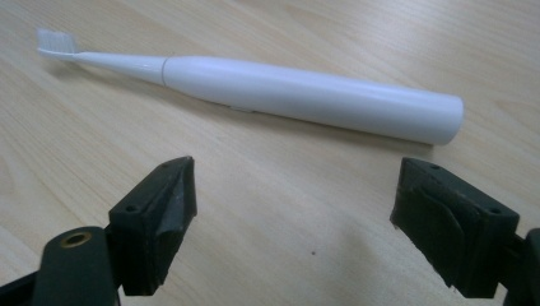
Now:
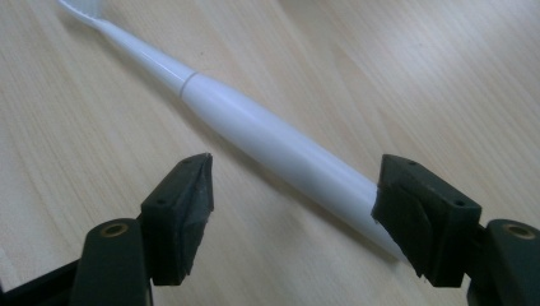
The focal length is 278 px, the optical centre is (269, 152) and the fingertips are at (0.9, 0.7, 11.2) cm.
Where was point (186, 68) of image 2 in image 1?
[158, 58]
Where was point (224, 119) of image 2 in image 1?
[209, 83]
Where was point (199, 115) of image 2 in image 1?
[186, 92]
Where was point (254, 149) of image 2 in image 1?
[248, 98]
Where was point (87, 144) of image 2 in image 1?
[97, 154]
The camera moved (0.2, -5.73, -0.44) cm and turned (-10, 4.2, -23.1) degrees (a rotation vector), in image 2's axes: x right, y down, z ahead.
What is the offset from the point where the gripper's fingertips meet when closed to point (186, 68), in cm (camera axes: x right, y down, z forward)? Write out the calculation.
Same point in image 1: (158, 58)
Lens distortion: small
Corrected for the turn = (158, 58) rotated by (10, -4.2, 23.1) degrees = (185, -49)
Shift in y = -49 - 68 = -117 px
Pixels from centre = -49 - 152 = -201 px
Depth = (focal length * move down - pixels from centre * move ahead) / shift = (278 * (-5.73) - (-201) * (-0.44)) / (-117) = (-1592.94 - 88.44) / (-117) = -1681.38 / (-117) = 14.4 cm
Right of the camera = (x - centre x) * depth / focal length = (186 - 269) * 14.4 / 278 = -4.3 cm
Down from the camera = (y - centre y) * depth / focal length = (68 - 152) * 14.4 / 278 = -4.4 cm
From the fingertips = (right, down, depth) - fingertips = (-4.3, -4.4, 14.4) - (0.9, 0.7, 11.2) = (-5.2, -5.1, 3.2) cm
Would the fingertips close on that exact spot? no
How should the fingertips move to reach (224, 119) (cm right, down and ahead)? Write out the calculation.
Same point in image 1: (209, 83)
Lens distortion: small
Corrected for the turn = (209, 83) rotated by (10, -4.2, 23.1) degrees = (228, 4)
Shift in y = 4 - 119 = -115 px
Pixels from centre = 4 - 152 = -148 px
Depth = (focal length * move down - pixels from centre * move ahead) / shift = (278 * (-5.73) - (-148) * (-0.44)) / (-115) = (-1592.94 - 65.12) / (-115) = -1658.06 / (-115) = 14.4 cm
Right of the camera = (x - centre x) * depth / focal length = (224 - 269) * 14.4 / 278 = -2.3 cm
Down from the camera = (y - centre y) * depth / focal length = (119 - 152) * 14.4 / 278 = -1.7 cm
From the fingertips = (right, down, depth) - fingertips = (-2.3, -1.7, 14.4) - (0.9, 0.7, 11.2) = (-3.2, -2.4, 3.2) cm
Would the fingertips close on that exact spot? no
